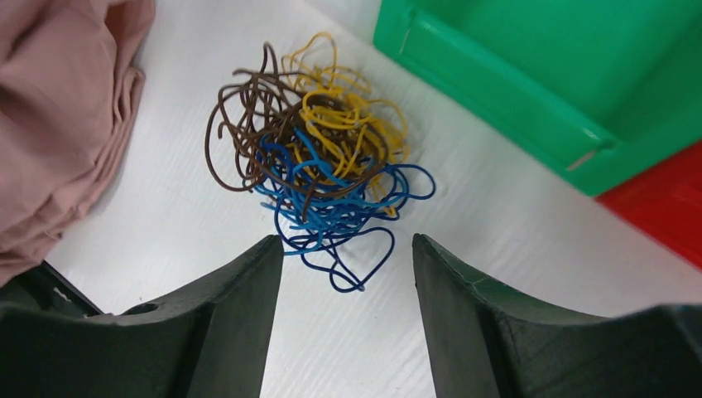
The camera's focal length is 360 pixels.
to line up with the gripper, the green plastic bin located at x=576, y=70 should go in the frame to the left.
Direction to move the gripper sideways, toward the pink cloth located at x=71, y=84: left.
